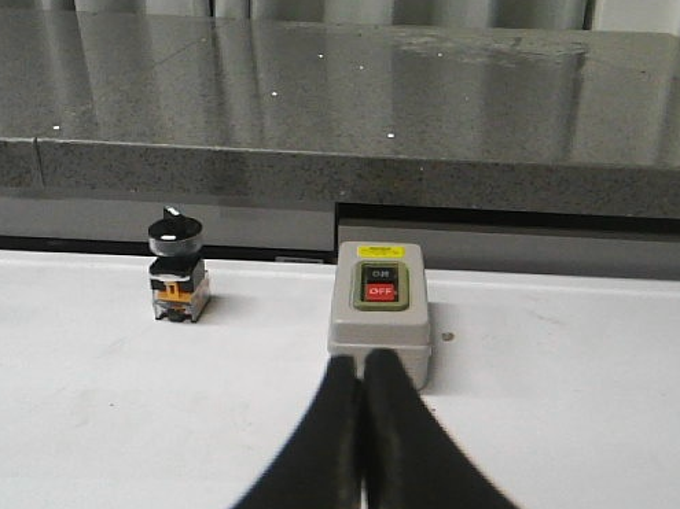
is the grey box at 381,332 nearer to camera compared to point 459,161 Yes.
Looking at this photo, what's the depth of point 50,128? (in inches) 20.9 inches or so.
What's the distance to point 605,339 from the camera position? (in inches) It's 18.0 inches away.
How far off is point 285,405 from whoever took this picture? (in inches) It's 15.6 inches away.
